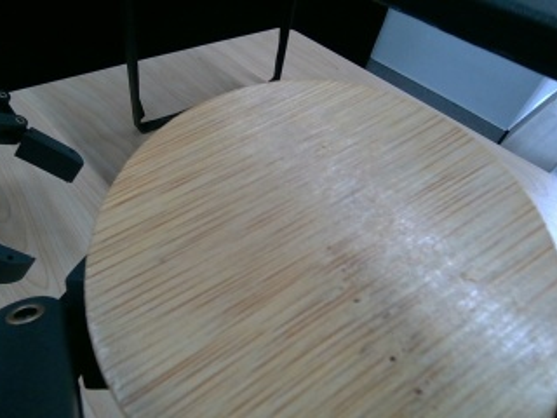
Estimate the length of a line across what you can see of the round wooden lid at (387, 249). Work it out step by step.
Real size ≈ 8.5 cm
Endpoints: (91, 249), (554, 249)
Apparent size = 554 − 91 = 463 px
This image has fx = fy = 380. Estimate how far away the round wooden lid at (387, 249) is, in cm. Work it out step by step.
Distance = focal length × real size ÷ apparent size = 380 × 8.5 ÷ 463 = 7.0 cm
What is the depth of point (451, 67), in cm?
161.3
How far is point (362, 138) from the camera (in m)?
0.083
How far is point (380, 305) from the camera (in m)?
0.064
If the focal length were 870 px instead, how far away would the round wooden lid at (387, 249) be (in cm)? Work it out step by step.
Distance = focal length × real size ÷ apparent size = 870 × 8.5 ÷ 463 = 16.0 cm
